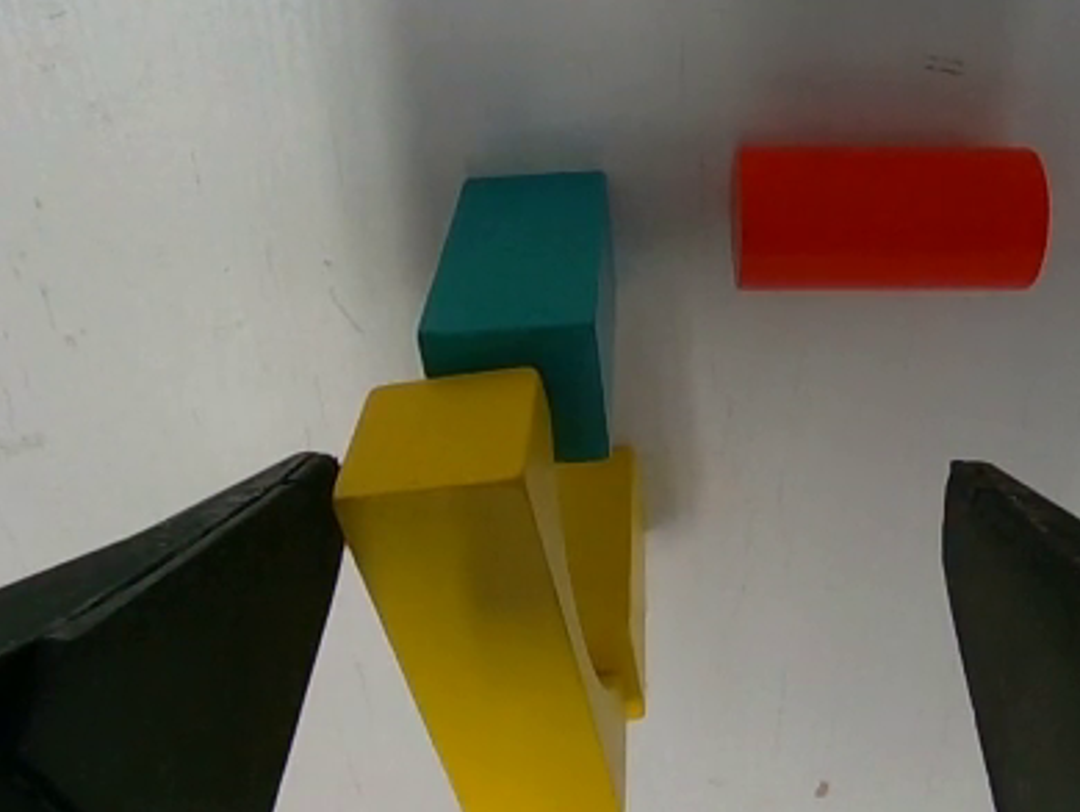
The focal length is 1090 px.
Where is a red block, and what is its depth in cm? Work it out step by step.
Location: (829, 214)
Edge pixels: (735, 216), (1048, 216)
Size in the image = 1048 − 735 = 313 px
Actual size ≈ 5.1 cm
Depth = focal length × actual size / size in the image = 1090 × 5.1 / 313 = 17.8 cm
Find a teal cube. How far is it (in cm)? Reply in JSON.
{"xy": [522, 295], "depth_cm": 15.8}
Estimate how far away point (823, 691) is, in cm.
27.1
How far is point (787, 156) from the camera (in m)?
0.18
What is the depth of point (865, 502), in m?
0.24
